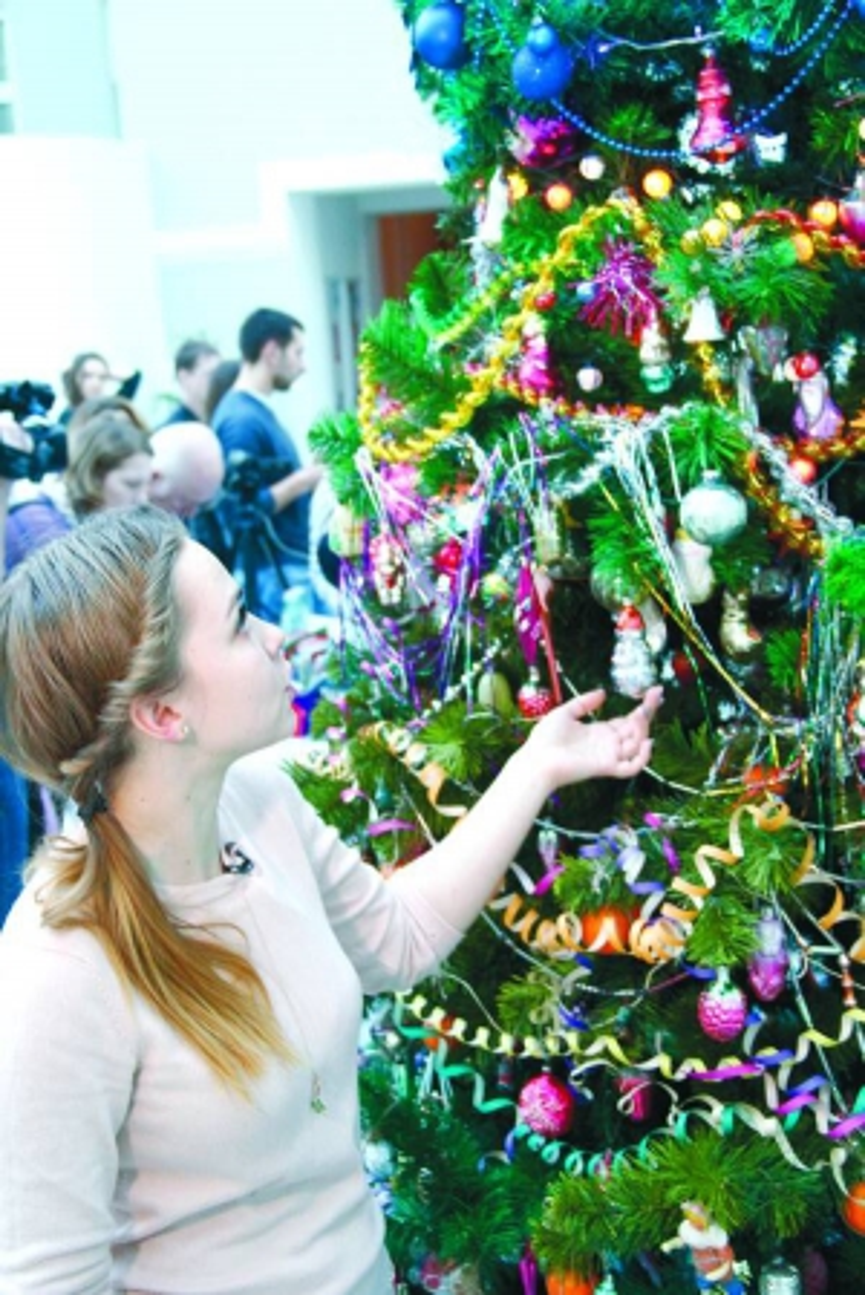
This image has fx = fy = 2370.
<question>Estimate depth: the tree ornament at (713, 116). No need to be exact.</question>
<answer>2.4 m.</answer>
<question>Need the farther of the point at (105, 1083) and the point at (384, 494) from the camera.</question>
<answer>The point at (384, 494).</answer>
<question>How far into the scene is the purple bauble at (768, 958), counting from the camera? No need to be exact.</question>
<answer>2.4 m.</answer>
